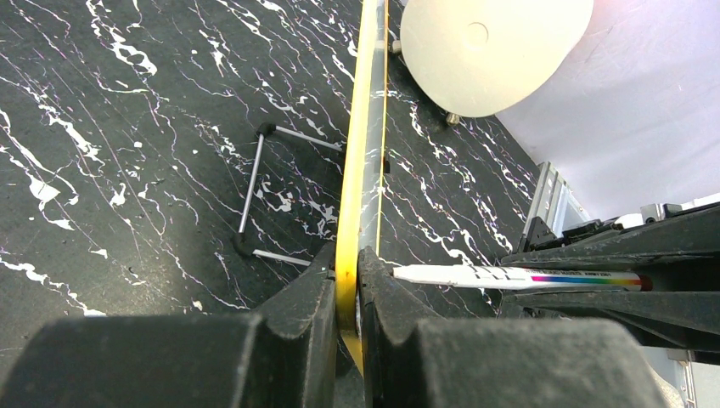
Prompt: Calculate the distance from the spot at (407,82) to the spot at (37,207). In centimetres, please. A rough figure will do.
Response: 52 centimetres

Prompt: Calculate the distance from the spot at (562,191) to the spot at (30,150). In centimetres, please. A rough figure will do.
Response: 87 centimetres

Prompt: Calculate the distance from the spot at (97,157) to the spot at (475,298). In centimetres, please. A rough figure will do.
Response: 46 centimetres

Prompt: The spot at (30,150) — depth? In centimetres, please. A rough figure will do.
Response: 28 centimetres

